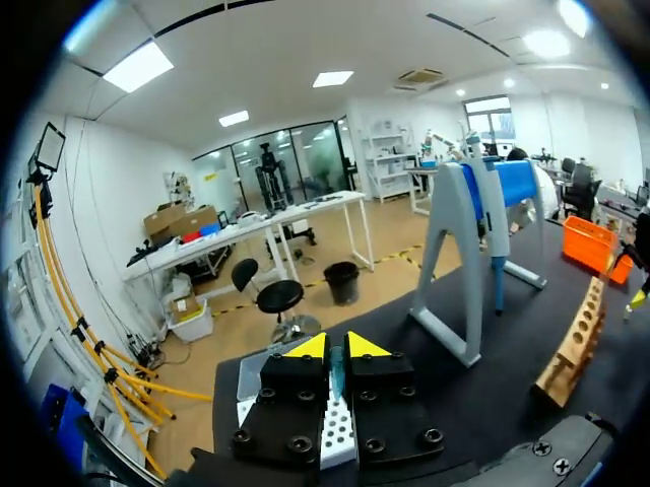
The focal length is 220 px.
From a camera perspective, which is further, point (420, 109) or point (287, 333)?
point (420, 109)

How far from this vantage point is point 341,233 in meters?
3.233

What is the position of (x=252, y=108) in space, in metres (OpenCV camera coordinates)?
(-1.653, -2.896, 3.316)

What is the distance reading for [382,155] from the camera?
168.67 inches

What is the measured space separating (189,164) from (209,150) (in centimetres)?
68.1

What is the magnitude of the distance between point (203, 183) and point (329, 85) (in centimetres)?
395.7

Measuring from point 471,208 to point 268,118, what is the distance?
220.50 inches

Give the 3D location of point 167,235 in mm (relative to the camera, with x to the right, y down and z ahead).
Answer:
(-2260, -245, 2234)

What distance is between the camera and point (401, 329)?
0.359 metres

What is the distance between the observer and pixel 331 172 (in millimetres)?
5702

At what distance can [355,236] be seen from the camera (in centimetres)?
296.6

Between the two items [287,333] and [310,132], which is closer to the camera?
[287,333]

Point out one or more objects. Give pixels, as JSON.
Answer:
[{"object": "white tip box", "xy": [336, 442]}]

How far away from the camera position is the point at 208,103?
2.381 metres

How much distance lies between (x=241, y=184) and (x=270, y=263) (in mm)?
3437

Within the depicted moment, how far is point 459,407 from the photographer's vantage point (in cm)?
19.4

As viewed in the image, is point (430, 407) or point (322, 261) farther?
point (322, 261)

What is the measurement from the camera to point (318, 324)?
59.69 inches
